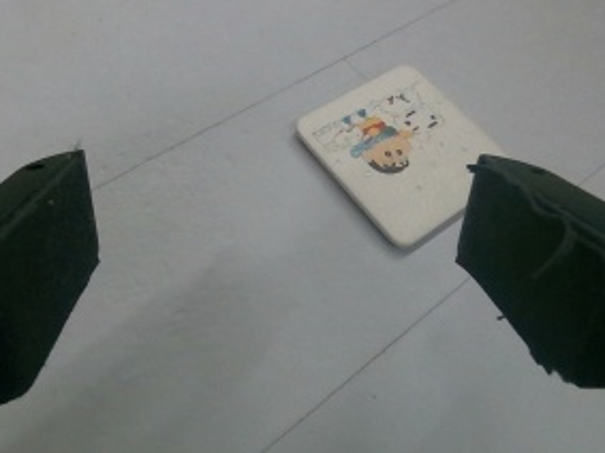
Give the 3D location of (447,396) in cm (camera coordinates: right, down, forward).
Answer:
(3.9, 4.6, 13.2)

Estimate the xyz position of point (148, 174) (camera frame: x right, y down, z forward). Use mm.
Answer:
(-51, -17, 147)

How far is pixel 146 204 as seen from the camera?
0.142m

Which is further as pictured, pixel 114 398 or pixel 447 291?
pixel 447 291

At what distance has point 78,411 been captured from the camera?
0.368 ft

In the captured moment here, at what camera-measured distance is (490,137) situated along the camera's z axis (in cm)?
17.8

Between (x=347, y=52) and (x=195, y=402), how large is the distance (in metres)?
0.143

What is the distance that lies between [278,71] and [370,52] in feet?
0.131

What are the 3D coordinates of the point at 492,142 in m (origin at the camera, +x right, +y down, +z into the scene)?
(0.066, -0.030, 0.171)

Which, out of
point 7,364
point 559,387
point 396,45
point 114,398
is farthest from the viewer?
point 396,45

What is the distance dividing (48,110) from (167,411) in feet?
0.360

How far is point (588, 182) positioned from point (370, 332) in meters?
0.101

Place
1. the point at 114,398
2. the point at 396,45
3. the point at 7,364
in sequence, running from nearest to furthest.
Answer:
the point at 7,364 < the point at 114,398 < the point at 396,45

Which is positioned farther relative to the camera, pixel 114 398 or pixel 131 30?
pixel 131 30

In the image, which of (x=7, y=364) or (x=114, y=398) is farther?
(x=114, y=398)

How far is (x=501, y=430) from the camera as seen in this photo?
130 millimetres

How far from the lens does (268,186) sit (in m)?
0.153

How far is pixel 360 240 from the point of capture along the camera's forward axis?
0.149 meters

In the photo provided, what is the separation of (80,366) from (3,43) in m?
0.128

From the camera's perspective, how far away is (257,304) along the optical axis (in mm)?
134

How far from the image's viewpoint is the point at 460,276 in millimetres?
149

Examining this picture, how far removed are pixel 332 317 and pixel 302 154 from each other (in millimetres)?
57

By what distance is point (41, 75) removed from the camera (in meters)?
0.159
